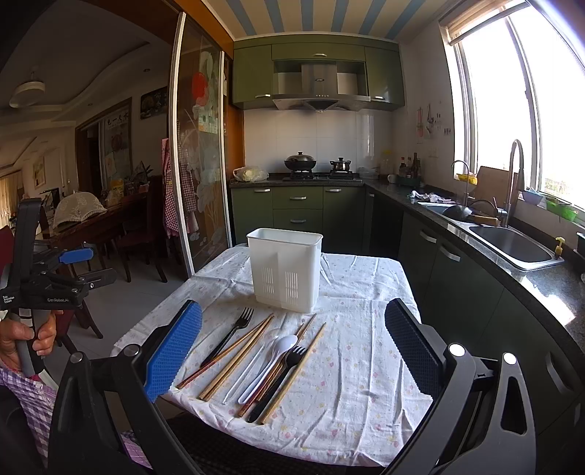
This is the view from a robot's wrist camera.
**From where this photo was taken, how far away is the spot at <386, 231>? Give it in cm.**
142.3 centimetres

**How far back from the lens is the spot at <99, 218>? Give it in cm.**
138.0 centimetres

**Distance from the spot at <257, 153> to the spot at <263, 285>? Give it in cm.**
225.7 centimetres

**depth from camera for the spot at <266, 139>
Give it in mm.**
2353 millimetres

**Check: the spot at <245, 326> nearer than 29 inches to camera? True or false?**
true

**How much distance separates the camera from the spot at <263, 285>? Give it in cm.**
46.7 centimetres

